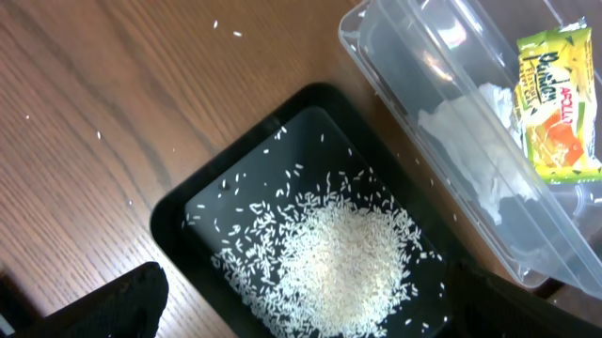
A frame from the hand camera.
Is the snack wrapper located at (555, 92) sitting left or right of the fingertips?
right
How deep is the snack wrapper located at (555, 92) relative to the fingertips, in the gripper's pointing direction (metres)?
0.187 metres
